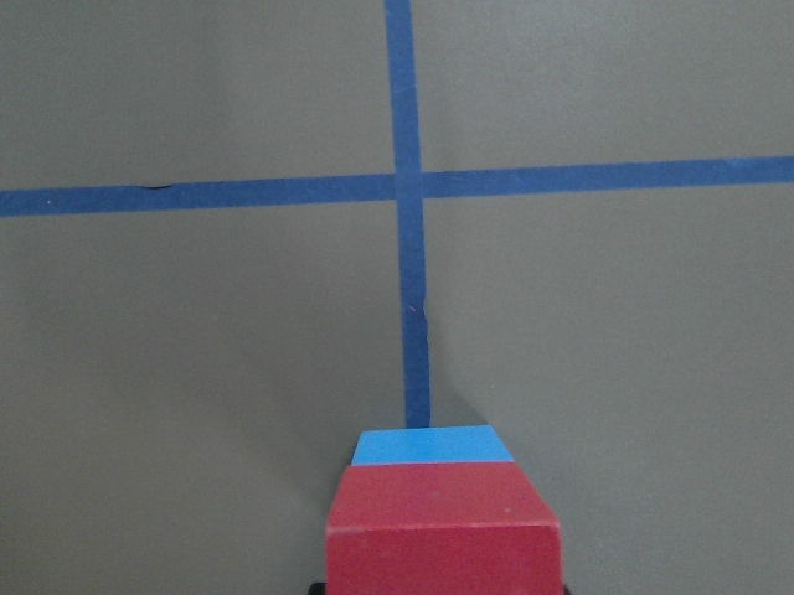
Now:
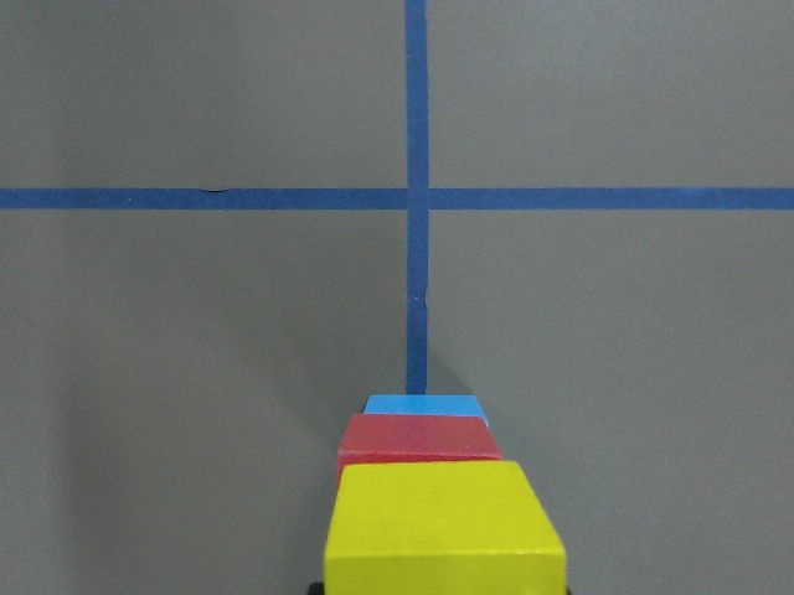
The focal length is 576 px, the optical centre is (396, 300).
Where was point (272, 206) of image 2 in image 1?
[228, 203]
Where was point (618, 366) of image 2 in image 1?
[663, 379]
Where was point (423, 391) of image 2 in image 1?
[427, 423]
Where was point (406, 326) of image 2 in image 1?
[401, 343]
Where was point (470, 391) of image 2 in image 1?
[484, 419]
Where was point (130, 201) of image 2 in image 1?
[51, 205]
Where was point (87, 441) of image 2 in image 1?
[7, 509]
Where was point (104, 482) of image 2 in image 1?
[31, 560]
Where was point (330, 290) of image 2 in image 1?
[305, 304]
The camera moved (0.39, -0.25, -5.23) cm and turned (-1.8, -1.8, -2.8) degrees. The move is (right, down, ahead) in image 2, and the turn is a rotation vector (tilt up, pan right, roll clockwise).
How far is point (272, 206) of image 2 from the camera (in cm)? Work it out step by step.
Match in image 1: (228, 203)
Lens distortion: small
Without the rotation = (228, 203) rotated by (1.8, 1.8, 2.8) degrees = (252, 178)
Disparity in y = 178 - 206 = -28 px
Pixels from centre = 178 - 300 = -122 px
Depth = (focal length · move down - pixels from centre · move ahead) / disparity = (576 · (-0.25) - (-122) · (-5.23)) / (-28) = (-144 - 638.06) / (-28) = -782.06 / (-28) = 27.9 cm
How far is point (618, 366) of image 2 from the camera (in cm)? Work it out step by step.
Match in image 1: (663, 379)
Lens distortion: small
Without the rotation = (663, 379) rotated by (1.8, 1.8, 2.8) degrees = (680, 375)
Disparity in x = 680 - 618 = 62 px
Pixels from centre = 680 - 396 = 284 px
Depth = (focal length · move right - pixels from centre · move ahead) / disparity = (576 · 0.39 - 284 · (-5.23)) / 62 = (224.64 - (-1485.32)) / 62 = 1709.96 / 62 = 27.6 cm
